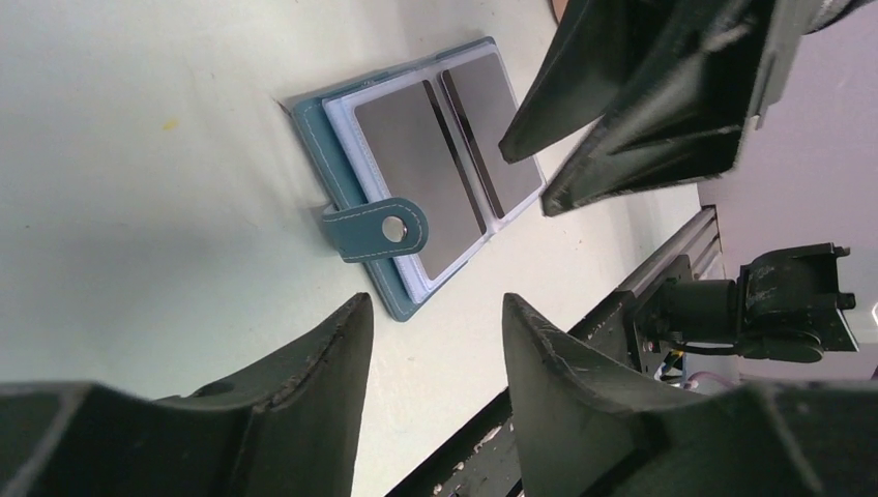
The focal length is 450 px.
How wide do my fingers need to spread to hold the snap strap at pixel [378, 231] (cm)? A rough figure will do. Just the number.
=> 2
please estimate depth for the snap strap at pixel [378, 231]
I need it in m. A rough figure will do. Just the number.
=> 0.16
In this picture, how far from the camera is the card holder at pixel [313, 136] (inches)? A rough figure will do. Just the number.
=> 7
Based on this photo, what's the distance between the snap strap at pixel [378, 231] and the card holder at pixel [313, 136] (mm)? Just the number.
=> 49
